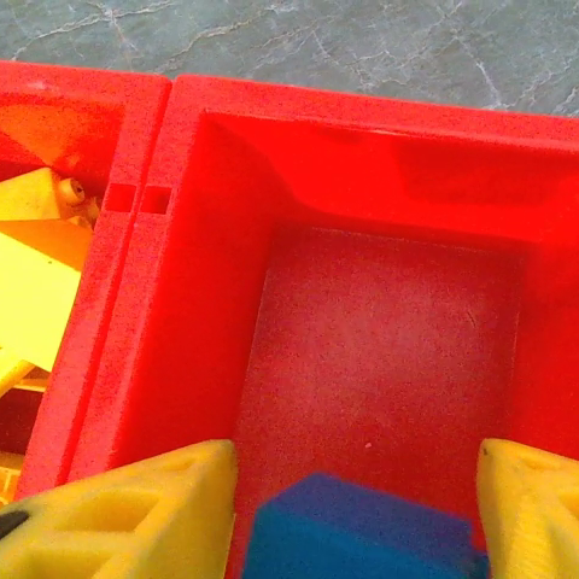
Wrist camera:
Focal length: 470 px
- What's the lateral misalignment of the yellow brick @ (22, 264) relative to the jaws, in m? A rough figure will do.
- Left: 0.09 metres.
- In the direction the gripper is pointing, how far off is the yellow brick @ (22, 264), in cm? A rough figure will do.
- Approximately 5 centimetres.
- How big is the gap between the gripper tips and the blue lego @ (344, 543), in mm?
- Approximately 15 millimetres.
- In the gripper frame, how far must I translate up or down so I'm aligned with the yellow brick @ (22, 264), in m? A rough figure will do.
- Up: 0.02 metres.
